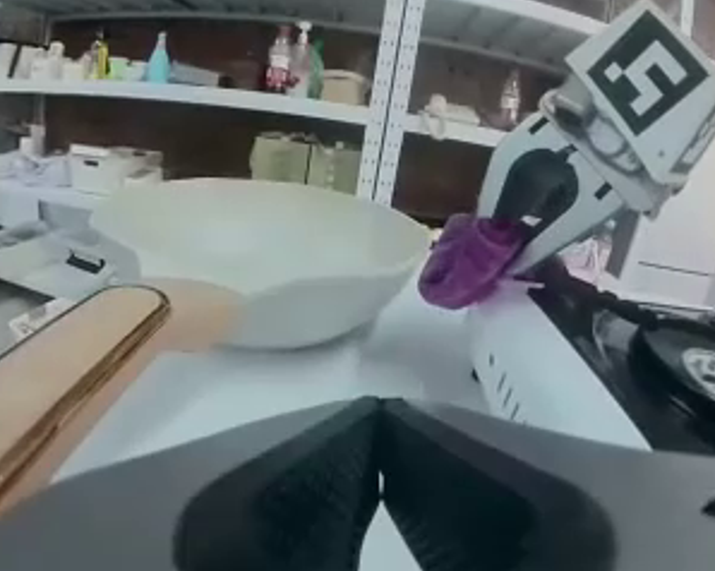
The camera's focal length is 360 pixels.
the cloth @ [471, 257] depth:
22.9 centimetres.
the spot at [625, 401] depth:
15.0 centimetres.
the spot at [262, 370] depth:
26.6 centimetres.
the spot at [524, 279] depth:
26.9 centimetres.
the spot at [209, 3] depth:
123.6 centimetres.
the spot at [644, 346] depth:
18.7 centimetres.
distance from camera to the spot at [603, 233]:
119.3 centimetres.
